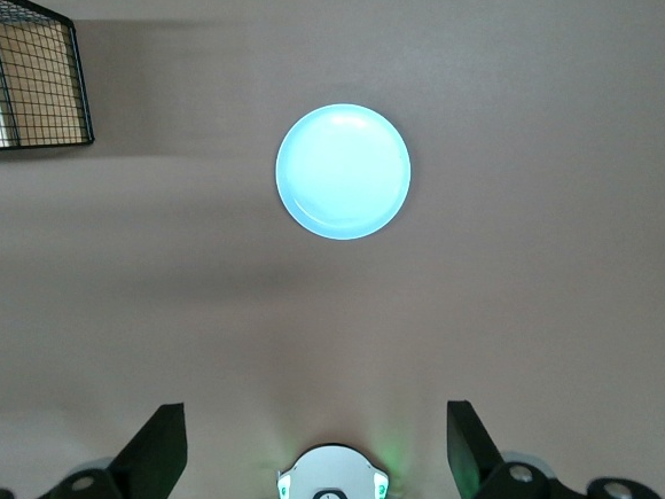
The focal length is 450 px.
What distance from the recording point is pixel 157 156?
626 mm

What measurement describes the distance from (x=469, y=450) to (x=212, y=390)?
2.227 feet

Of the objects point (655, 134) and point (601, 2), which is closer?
point (601, 2)

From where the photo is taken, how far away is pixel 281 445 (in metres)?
0.76

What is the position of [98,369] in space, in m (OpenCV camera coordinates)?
(-0.378, 0.194, 0.722)

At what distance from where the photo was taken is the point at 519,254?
65.6cm

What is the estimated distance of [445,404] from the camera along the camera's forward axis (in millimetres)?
730

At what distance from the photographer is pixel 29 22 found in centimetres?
51.9

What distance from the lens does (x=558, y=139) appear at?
60.9 cm

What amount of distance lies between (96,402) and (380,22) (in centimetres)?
73.0

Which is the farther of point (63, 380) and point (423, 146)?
point (63, 380)

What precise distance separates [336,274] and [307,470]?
329 mm

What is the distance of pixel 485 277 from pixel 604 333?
0.22 meters

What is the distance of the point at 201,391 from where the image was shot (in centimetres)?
73.1

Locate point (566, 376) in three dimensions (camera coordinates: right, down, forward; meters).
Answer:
(0.385, 0.209, 0.713)

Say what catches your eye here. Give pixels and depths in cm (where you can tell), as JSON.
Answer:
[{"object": "wooden-topped black wire rack", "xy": [28, 80]}, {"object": "pale-blue plate", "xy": [344, 171], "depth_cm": 62.6}]

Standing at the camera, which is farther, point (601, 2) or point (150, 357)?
point (150, 357)

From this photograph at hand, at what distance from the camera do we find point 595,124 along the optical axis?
23.69 inches
